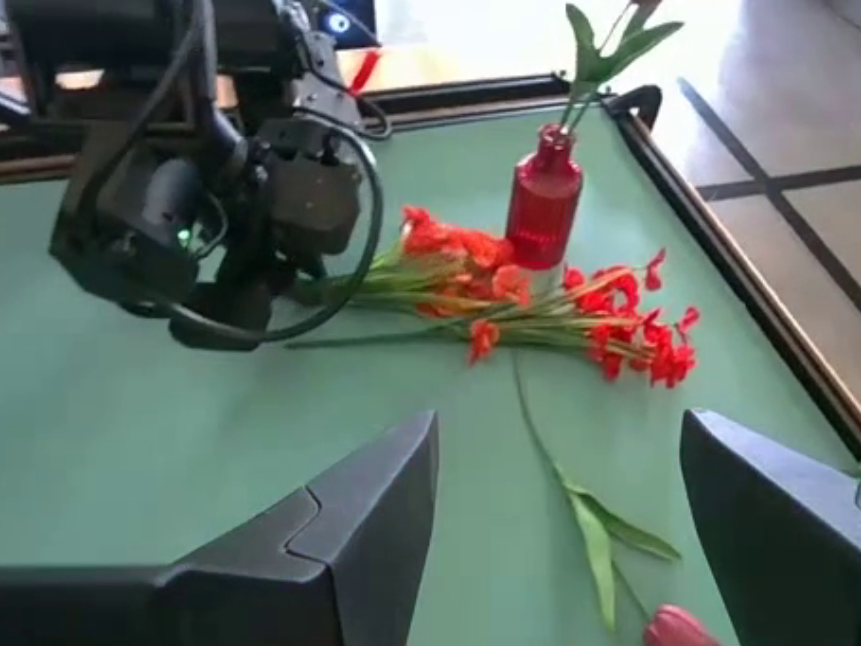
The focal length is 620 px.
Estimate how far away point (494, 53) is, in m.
0.77
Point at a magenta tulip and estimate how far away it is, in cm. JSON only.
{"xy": [682, 645], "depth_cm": 36.6}
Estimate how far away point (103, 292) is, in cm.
31.0
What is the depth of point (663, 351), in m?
0.48
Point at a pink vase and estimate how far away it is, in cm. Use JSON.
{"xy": [547, 180], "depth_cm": 50.7}
